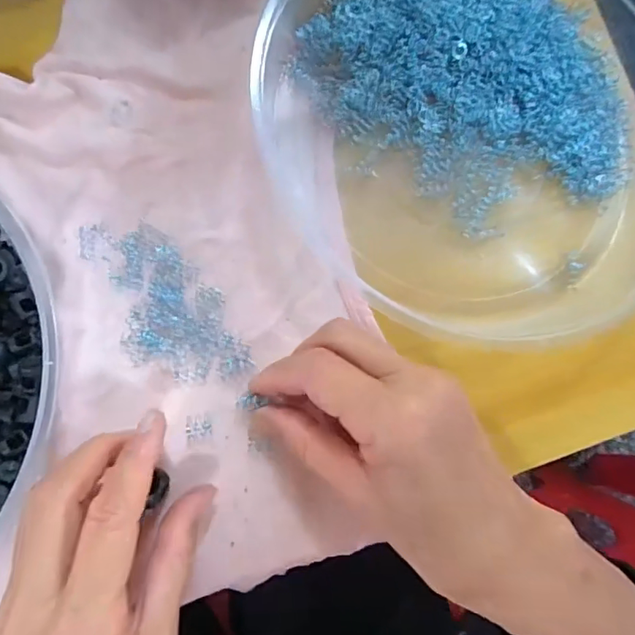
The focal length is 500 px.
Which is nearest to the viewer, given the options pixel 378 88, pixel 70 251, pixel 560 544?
pixel 560 544

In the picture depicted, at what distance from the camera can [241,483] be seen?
0.799 feet

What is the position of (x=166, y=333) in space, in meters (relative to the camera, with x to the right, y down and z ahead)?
(-0.075, 0.008, 0.243)

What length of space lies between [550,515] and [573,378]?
0.098m

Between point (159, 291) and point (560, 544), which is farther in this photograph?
point (159, 291)

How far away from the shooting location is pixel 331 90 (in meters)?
0.263

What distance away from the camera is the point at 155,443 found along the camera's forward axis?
0.207m

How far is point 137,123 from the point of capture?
0.837 feet

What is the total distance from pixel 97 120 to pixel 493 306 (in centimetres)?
22.7

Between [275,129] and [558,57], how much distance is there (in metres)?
0.160

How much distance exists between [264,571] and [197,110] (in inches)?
9.24

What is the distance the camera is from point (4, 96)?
0.773 ft

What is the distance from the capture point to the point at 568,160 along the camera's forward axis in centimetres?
28.1

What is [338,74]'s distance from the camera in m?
0.263

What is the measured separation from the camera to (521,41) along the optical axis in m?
0.270

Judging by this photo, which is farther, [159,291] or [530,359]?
[530,359]

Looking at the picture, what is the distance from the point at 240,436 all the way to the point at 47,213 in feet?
0.478

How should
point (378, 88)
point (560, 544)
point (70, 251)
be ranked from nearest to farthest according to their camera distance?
point (560, 544) < point (70, 251) < point (378, 88)

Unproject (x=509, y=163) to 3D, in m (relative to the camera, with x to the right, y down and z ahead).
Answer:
(0.105, -0.085, 0.279)

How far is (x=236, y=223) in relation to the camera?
0.257 metres

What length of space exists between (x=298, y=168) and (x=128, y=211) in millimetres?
91

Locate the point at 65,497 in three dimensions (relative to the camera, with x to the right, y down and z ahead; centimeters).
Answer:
(-9.3, 6.6, 18.3)

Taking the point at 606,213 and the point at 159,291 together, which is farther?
the point at 606,213
